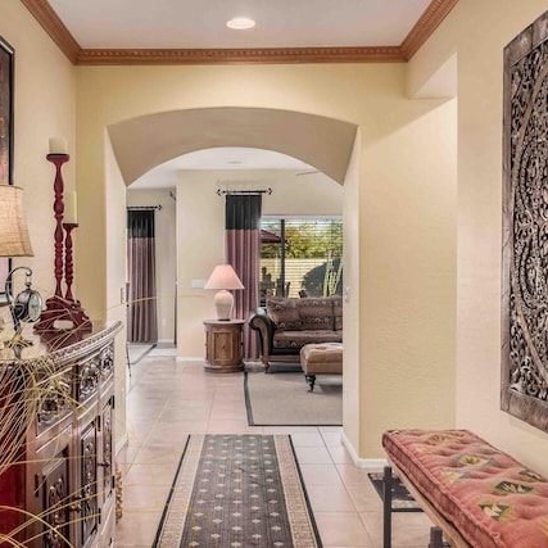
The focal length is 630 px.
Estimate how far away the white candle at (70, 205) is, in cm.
284.2
